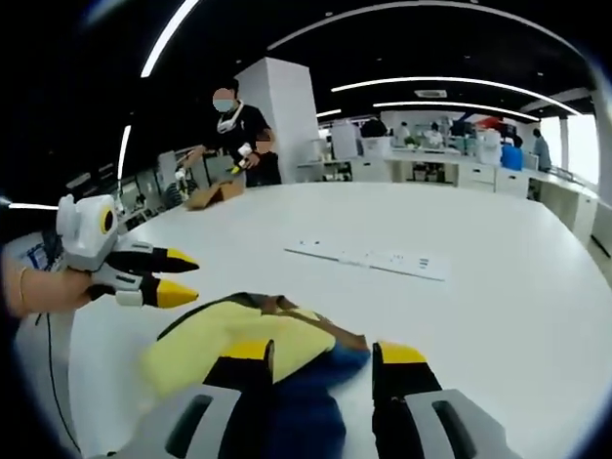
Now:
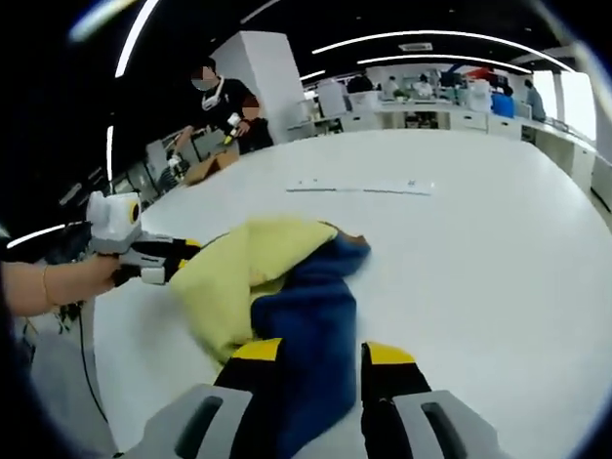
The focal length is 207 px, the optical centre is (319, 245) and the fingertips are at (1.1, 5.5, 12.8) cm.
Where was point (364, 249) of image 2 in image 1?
[364, 356]
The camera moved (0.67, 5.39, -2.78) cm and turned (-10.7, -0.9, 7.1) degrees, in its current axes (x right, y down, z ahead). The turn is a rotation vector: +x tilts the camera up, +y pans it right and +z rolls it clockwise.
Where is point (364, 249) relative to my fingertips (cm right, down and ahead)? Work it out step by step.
In image 1: (364, 356)
Lens distortion: too large to triangulate
Estimated depth: about 20.6 cm
Right of the camera = (x - centre x) * depth / focal length = (364 - 319) * 20.6 / 207 = 4.5 cm
Down from the camera = (y - centre y) * depth / focal length = (249 - 245) * 20.6 / 207 = 0.4 cm
From the fingertips = (right, down, depth) - fingertips = (4.5, 0.4, 20.6) - (1.1, 5.5, 12.8) = (3.4, -5.1, 7.8) cm
If I closed now, would that point be between the fingertips? no
